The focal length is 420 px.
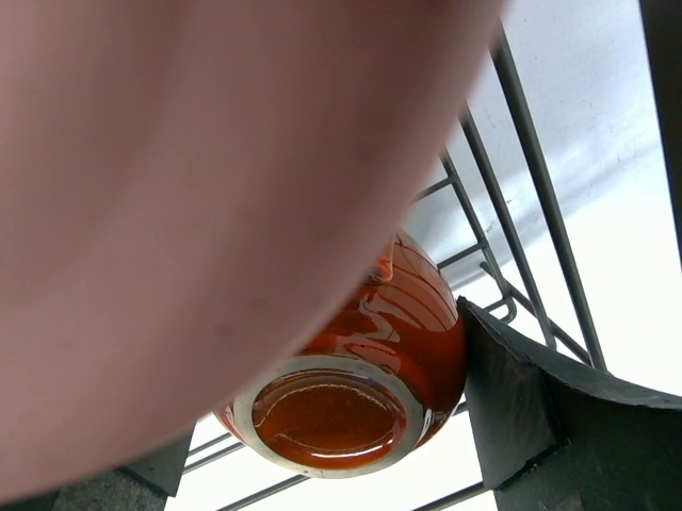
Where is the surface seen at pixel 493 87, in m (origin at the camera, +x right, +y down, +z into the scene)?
(0.055, -0.063, 0.158)

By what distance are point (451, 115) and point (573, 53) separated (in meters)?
0.049

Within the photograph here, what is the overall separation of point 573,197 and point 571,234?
0.019m

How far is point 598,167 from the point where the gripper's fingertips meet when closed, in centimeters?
12.7

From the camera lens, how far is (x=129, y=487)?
0.133 ft

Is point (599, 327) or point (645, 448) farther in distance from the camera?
point (599, 327)

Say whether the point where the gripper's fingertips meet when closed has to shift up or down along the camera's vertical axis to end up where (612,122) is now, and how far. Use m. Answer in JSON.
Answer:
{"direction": "up", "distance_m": 0.071}

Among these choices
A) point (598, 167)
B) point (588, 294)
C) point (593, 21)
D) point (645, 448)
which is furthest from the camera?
point (588, 294)

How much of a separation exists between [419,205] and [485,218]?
0.030m

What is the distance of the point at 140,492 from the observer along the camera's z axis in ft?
0.140

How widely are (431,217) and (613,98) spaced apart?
8.4 cm

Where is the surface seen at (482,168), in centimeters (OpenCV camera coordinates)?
(5.3, -3.4, 16.7)

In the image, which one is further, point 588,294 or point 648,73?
point 588,294

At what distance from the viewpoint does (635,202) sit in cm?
18.5

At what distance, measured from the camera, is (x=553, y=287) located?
204 mm

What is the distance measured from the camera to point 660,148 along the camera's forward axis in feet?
0.572

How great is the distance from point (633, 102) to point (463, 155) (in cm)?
7.0

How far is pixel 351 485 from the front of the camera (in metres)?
0.265

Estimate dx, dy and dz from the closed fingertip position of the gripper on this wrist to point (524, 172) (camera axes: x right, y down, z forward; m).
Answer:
(0.079, -0.052, 0.026)

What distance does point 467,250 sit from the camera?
0.190m

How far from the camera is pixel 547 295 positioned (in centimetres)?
20.6

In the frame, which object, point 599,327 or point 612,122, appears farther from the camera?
point 599,327

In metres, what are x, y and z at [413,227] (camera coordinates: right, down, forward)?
(0.028, -0.011, 0.183)

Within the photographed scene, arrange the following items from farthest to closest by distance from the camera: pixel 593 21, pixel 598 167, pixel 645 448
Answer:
pixel 598 167 → pixel 593 21 → pixel 645 448

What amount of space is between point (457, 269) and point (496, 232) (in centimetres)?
2.4

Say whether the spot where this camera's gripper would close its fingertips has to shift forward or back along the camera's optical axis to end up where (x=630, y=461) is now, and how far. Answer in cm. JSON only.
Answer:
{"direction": "back", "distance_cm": 12.0}

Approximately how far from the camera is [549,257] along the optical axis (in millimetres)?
196
